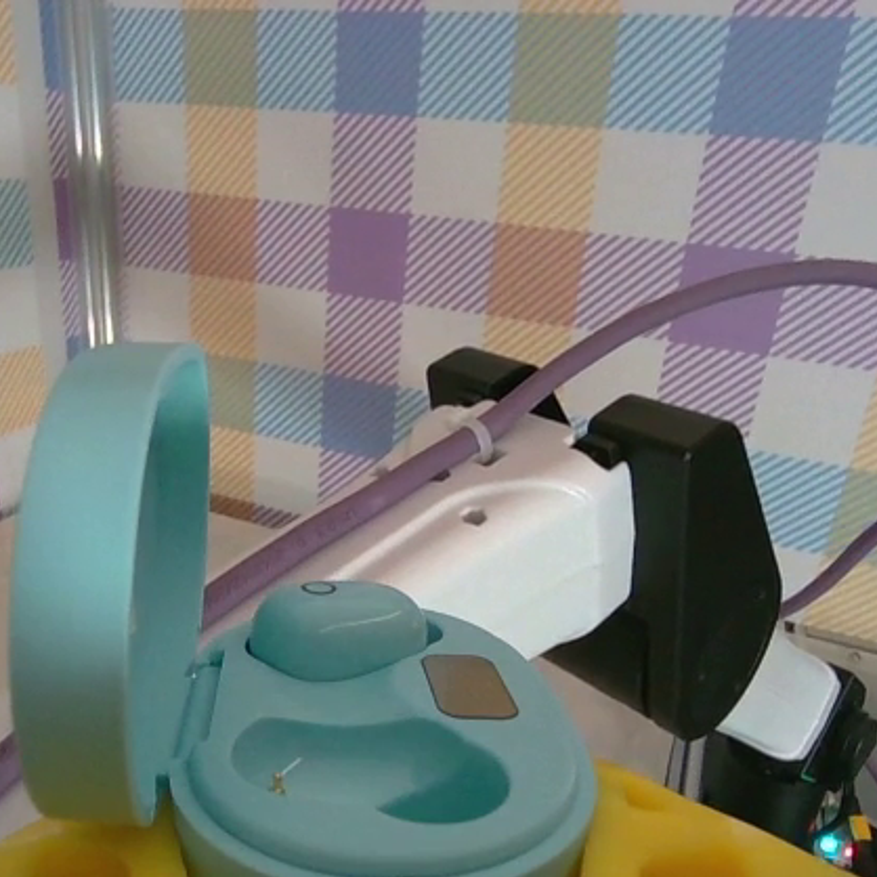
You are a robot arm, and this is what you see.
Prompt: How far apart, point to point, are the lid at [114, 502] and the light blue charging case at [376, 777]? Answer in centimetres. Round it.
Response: They're about 4 cm apart.

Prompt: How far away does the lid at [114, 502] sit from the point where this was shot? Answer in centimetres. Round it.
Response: It's about 5 cm away.

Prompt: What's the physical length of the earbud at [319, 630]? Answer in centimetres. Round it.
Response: Looks like 2 cm.

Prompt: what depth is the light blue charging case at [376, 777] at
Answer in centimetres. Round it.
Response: Roughly 8 cm.

